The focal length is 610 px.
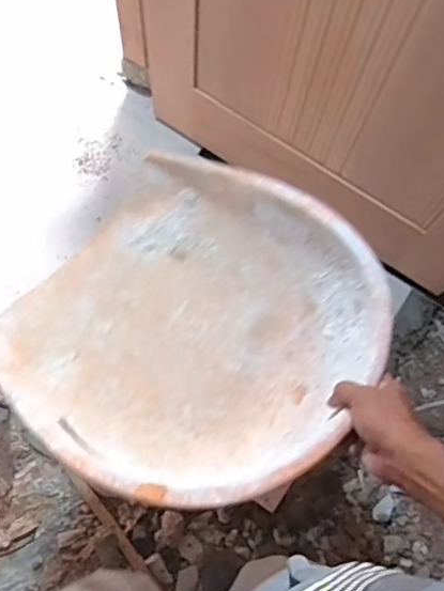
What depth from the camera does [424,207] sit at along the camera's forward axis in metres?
1.18

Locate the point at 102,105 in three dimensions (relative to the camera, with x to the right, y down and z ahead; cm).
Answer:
(-28.4, -45.0, 145.8)

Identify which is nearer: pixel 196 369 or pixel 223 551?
pixel 196 369

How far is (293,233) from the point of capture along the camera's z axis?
0.77 meters

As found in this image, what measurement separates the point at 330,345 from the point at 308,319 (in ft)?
0.16

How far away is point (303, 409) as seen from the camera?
730 mm

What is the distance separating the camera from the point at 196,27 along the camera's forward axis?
1.11 m

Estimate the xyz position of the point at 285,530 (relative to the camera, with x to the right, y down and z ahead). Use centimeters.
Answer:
(13.2, 49.1, 124.6)

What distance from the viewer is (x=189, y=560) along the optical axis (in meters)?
1.24

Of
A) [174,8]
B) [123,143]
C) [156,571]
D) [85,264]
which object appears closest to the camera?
[85,264]

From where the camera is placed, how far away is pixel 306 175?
1274 mm

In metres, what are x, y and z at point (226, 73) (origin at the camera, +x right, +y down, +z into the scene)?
(0.007, -0.411, 1.154)

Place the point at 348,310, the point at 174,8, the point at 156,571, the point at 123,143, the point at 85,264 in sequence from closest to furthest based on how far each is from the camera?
1. the point at 348,310
2. the point at 85,264
3. the point at 174,8
4. the point at 156,571
5. the point at 123,143

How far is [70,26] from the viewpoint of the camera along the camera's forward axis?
5.148ft

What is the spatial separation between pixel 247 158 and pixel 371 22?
19.66 inches

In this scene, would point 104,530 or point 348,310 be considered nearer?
point 348,310

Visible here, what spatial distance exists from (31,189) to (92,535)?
0.79 metres

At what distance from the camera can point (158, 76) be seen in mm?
1334

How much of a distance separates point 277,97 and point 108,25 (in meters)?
0.64

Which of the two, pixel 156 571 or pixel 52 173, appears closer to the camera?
pixel 156 571

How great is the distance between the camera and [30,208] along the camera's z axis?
140.8cm

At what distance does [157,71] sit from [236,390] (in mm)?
825

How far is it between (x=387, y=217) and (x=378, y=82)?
1.037 feet
